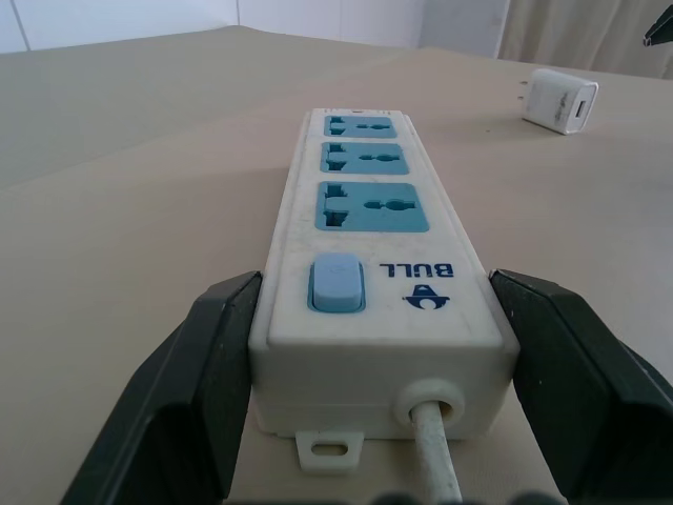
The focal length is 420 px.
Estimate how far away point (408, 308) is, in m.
0.090
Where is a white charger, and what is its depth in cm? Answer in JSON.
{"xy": [559, 100], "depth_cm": 30.8}
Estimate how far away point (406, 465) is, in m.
0.101
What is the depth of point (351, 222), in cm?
12.3
